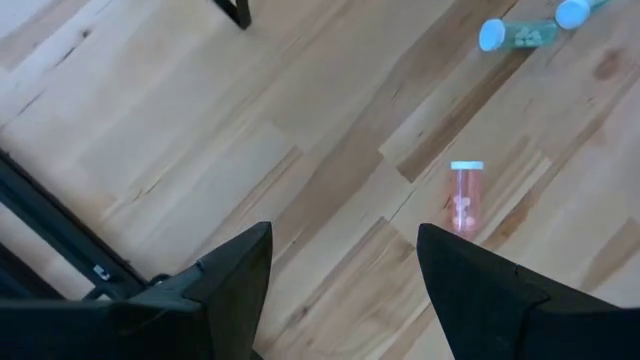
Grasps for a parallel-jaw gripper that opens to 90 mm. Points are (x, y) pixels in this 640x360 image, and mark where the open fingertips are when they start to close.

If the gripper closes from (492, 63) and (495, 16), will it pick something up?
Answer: Yes

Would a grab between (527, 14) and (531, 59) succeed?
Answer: Yes

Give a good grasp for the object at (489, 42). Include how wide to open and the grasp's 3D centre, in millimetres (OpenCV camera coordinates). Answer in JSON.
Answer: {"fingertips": [[475, 42], [558, 35]], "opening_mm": 84, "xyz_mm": [182, -134, 299]}

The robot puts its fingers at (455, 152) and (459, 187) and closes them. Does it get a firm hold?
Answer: Yes

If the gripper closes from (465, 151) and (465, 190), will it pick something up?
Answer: Yes

